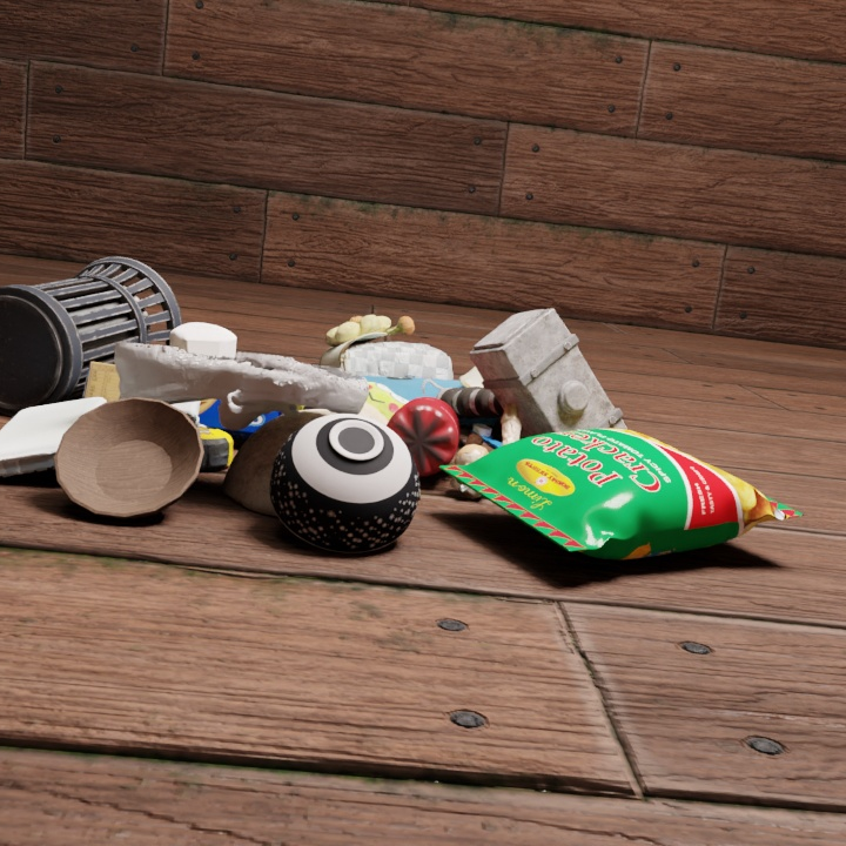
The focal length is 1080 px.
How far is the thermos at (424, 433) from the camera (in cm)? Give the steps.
Edge pixels: (409, 400), (449, 463)
Actual span across the view ≈ 8.0 cm
Apparent span = √((449 - 409)² + (463 - 400)²) = 75 px
Distance from the camera = focal length · actual span / apparent span = 1080 · 8.0 / 75 = 115.2 cm
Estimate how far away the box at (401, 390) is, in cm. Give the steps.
Edge pixels: (363, 412), (503, 411)
Actual span across the view ≈ 18.1 cm
Apparent span = √((503 - 363)² + (412 - 411)²) = 140 px
Distance from the camera = focal length · actual span / apparent span = 1080 · 18.1 / 140 = 139.6 cm
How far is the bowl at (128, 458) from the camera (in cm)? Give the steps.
Edge pixels: (54, 456), (203, 456)
Actual span across the view ≈ 12.1 cm
Apparent span = 203 - 54 = 149 px
Distance from the camera = focal length · actual span / apparent span = 1080 · 12.1 / 149 = 87.7 cm
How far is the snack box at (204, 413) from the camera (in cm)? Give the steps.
Edge pixels: (87, 375), (259, 428)
Actual span across the view ≈ 19.0 cm
Apparent span = √((259 - 87)² + (428 - 375)²) = 180 px
Distance from the camera = focal length · actual span / apparent span = 1080 · 19.0 / 180 = 114.0 cm
